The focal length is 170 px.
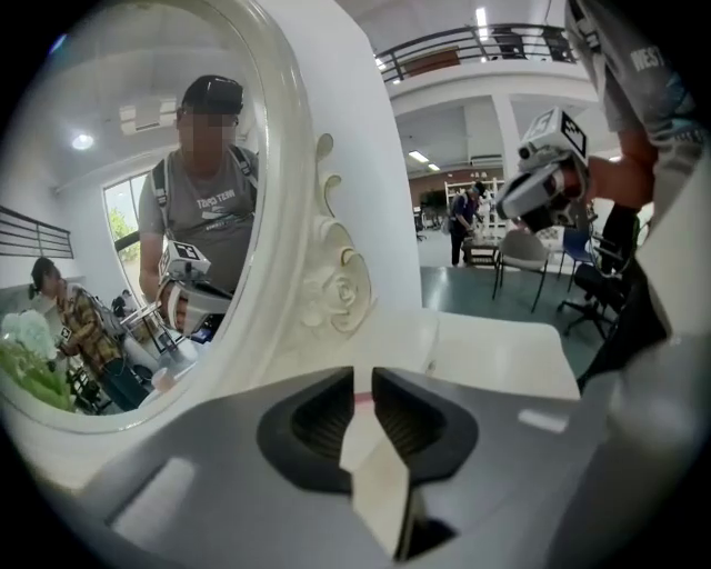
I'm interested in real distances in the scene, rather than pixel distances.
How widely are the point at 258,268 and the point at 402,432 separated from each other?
7.49 inches

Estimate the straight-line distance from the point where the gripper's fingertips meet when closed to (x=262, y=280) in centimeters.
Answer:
13.4

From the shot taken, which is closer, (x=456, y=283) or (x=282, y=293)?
(x=282, y=293)

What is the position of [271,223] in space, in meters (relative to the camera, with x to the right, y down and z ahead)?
(-0.098, -0.065, 0.166)

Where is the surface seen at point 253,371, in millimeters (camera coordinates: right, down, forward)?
(-111, 93, 146)

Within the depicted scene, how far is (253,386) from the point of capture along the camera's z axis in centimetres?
14.5

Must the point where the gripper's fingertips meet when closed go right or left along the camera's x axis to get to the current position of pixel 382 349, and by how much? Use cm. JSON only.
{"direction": "right", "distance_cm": 2.8}

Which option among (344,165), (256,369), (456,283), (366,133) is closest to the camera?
(256,369)

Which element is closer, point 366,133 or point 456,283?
point 366,133

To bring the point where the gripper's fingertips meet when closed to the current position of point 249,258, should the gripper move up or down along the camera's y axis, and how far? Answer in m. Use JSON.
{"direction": "up", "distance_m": 0.081}

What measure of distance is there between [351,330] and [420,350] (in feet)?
0.394

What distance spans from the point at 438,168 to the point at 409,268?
16.237 ft

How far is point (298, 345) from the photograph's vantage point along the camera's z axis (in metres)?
0.207

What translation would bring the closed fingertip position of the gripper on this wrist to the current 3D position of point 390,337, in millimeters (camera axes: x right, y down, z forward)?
(44, 40, 168)

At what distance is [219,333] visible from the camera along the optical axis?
0.146 m

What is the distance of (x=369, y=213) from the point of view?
16.45 inches

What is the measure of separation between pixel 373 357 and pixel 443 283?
2.312 m

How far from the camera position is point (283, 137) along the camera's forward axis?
0.154m

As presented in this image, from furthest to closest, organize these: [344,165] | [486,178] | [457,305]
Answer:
1. [486,178]
2. [457,305]
3. [344,165]

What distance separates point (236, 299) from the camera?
16.2 centimetres

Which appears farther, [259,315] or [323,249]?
[323,249]

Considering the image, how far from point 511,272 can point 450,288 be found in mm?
1016

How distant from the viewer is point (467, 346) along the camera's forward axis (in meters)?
0.316

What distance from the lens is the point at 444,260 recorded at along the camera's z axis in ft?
10.251

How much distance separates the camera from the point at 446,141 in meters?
3.189

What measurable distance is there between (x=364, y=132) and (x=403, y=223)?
0.380 meters

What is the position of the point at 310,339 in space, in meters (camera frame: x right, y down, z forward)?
(-0.070, 0.080, 0.224)
